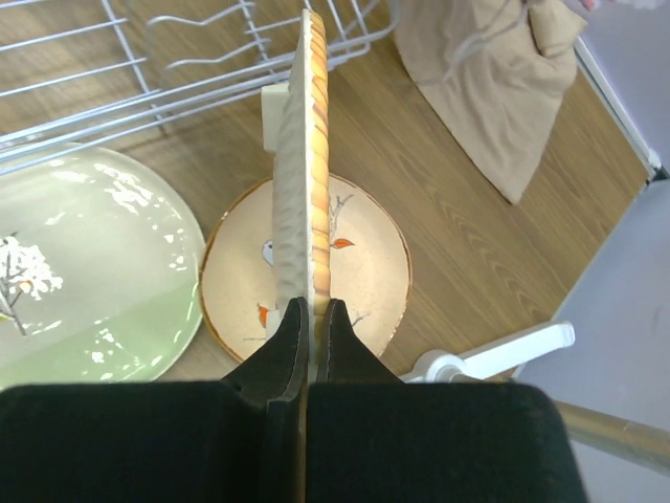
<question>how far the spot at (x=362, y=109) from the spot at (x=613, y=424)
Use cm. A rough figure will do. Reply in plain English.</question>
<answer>The Euclidean distance from the spot at (x=362, y=109) to the spot at (x=613, y=424) measures 34 cm.</answer>
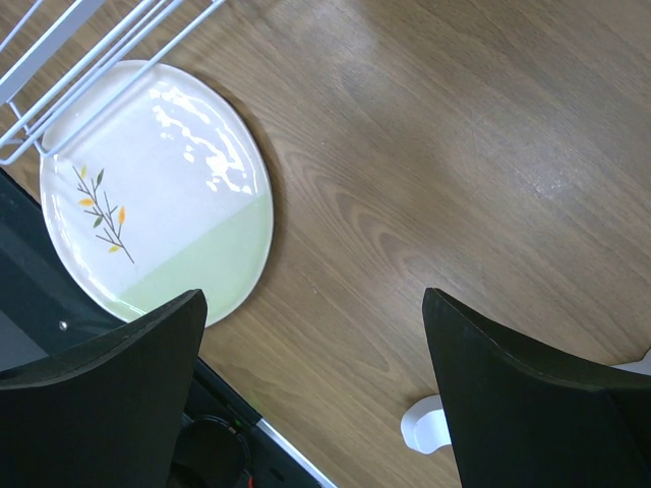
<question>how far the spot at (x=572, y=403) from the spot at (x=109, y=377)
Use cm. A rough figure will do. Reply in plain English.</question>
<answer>The Euclidean distance from the spot at (x=572, y=403) to the spot at (x=109, y=377) measures 9 cm.</answer>
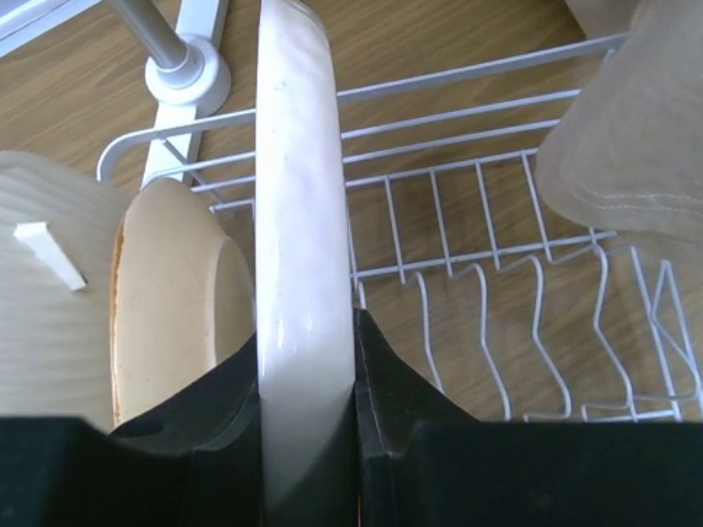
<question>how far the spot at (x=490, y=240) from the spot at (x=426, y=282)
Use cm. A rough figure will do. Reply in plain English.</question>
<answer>The Euclidean distance from the spot at (x=490, y=240) to the spot at (x=426, y=282) measures 5 cm.</answer>
